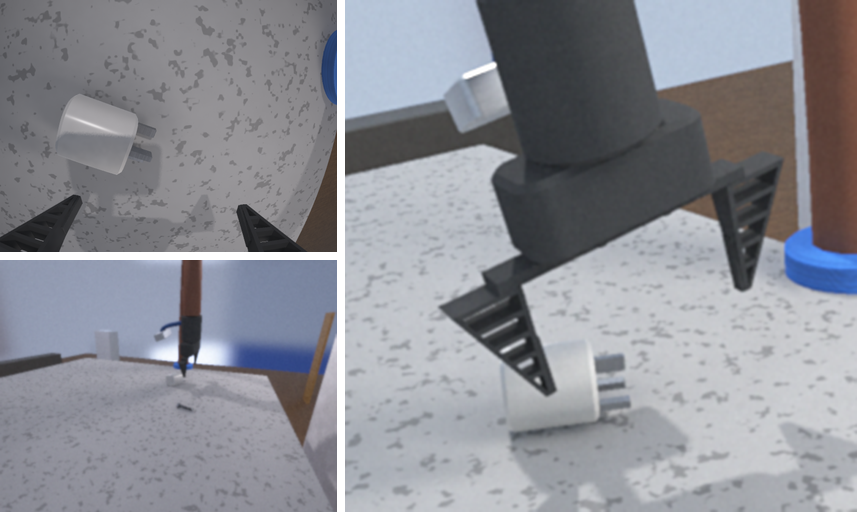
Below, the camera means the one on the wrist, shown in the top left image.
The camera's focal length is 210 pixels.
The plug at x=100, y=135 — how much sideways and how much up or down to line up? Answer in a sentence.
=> Relative to where the gripper currently aims, the plug at x=100, y=135 lies 32 mm left and 49 mm up.
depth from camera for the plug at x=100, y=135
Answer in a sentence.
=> The depth of the plug at x=100, y=135 is 114 mm.
